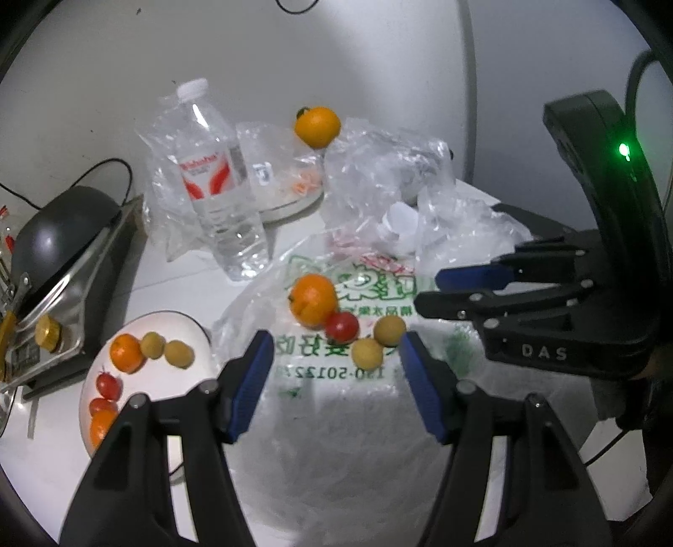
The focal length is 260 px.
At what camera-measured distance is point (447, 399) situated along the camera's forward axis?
0.070m

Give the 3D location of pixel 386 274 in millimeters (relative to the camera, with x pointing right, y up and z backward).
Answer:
(53, -3, -263)

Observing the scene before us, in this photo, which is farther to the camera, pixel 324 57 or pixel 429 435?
pixel 324 57

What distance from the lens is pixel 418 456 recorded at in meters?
0.131

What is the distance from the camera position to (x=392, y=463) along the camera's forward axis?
0.131m

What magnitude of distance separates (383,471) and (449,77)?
921mm

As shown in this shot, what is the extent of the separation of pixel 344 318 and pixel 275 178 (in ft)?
0.802

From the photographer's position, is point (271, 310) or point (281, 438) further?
point (271, 310)

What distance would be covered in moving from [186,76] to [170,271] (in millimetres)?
420

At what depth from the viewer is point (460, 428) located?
5.9 centimetres

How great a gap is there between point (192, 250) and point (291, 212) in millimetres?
171

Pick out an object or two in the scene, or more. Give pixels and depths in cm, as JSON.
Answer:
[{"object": "plastic bag", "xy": [337, 404], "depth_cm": 17.0}]

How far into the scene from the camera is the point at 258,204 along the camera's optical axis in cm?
34.0

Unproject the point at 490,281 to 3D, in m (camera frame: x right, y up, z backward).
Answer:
(0.105, -0.006, -0.151)

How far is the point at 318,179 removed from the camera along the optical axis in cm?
37.1

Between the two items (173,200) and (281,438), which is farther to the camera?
(173,200)

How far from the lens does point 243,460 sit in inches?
5.40

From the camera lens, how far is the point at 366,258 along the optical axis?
256 mm
